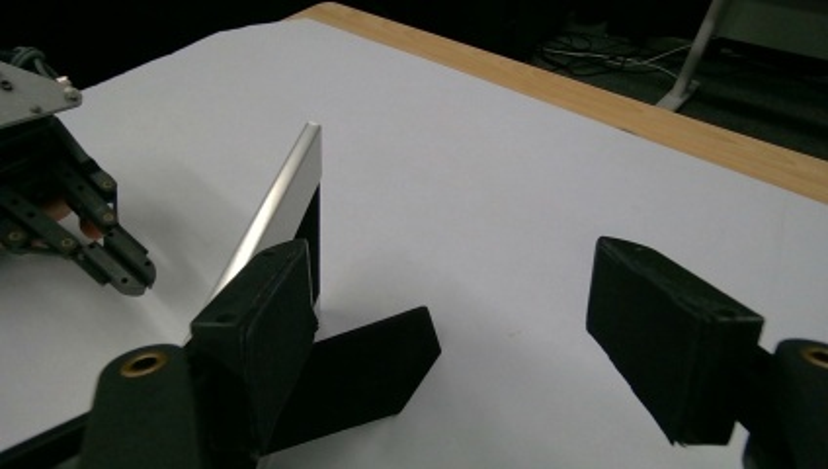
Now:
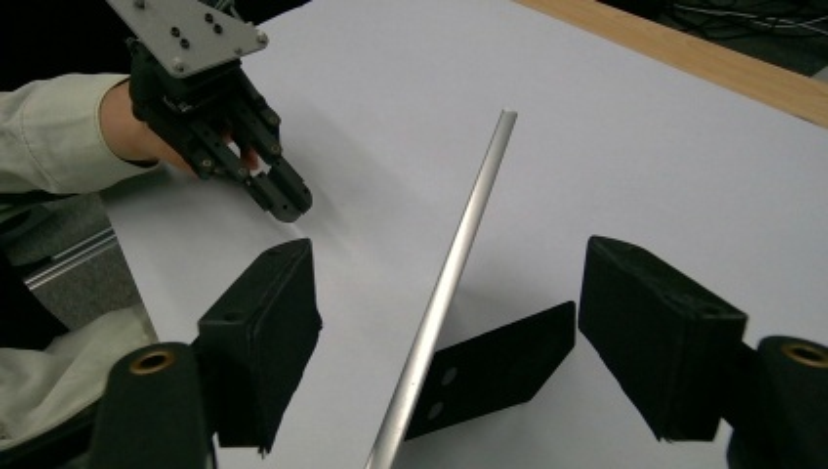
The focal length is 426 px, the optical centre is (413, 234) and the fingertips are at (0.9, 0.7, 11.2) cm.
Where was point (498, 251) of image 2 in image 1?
[369, 269]
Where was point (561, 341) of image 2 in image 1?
[423, 347]
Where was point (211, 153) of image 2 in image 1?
[23, 224]
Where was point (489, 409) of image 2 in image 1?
[352, 426]
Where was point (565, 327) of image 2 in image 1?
[423, 333]
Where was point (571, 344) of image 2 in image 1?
[436, 351]
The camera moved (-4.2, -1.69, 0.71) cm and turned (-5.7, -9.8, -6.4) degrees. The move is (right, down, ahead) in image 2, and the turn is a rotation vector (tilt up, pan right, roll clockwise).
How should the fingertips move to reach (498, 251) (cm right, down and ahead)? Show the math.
Same point in image 1: (369, 269)
Lens distortion: small
With the camera's turn undone = (369, 269) rotated by (5.7, 9.8, 6.4) degrees = (441, 225)
Shift in x = 441 − 498 = -57 px
Pixels from centre = 441 − 413 = 28 px
Depth = (focal length × move right − pixels from centre × move ahead) / shift = (426 × (-4.2) − 28 × 0.71) / (-57) = (-1789.2 − 19.88) / (-57) = -1809.08 / (-57) = 31.7 cm
Right of the camera = (x − centre x) × depth / focal length = (498 − 413) × 31.7 / 426 = 6.3 cm
Down from the camera = (y − centre y) × depth / focal length = (251 − 234) × 31.7 / 426 = 1.3 cm
From the fingertips = (right, down, depth) − fingertips = (6.3, 1.3, 31.7) − (0.9, 0.7, 11.2) = (5.4, 0.6, 20.5) cm
Would closing now pinch that exact spot? no
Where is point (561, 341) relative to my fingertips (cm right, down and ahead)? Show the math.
Same point in image 1: (423, 347)
Lens distortion: small
With the camera's turn undone = (423, 347) rotated by (5.7, 9.8, 6.4) degrees = (485, 309)
Shift in x = 485 − 561 = -76 px
Pixels from centre = 485 − 413 = 72 px
Depth = (focal length × move right − pixels from centre × move ahead) / shift = (426 × (-4.2) − 72 × 0.71) / (-76) = (-1789.2 − 51.12) / (-76) = -1840.32 / (-76) = 24.2 cm
Right of the camera = (x − centre x) × depth / focal length = (561 − 413) × 24.2 / 426 = 8.4 cm
Down from the camera = (y − centre y) × depth / focal length = (341 − 234) × 24.2 / 426 = 6.1 cm
From the fingertips = (right, down, depth) − fingertips = (8.4, 6.1, 24.2) − (0.9, 0.7, 11.2) = (7.5, 5.4, 13.0) cm
Would closing now pinch that exact spot? no
